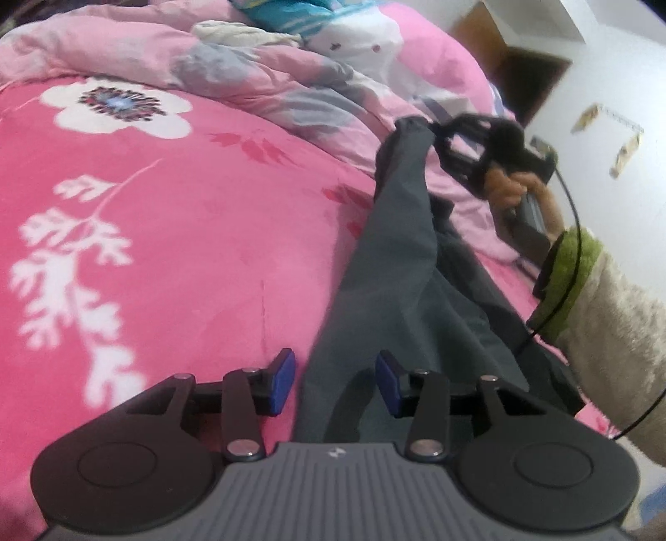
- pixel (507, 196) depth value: 298 mm
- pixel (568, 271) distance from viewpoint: 257 mm
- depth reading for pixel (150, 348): 118 mm
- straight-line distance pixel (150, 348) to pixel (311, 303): 113 mm
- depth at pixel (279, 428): 126 mm
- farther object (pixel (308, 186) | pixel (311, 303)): pixel (308, 186)
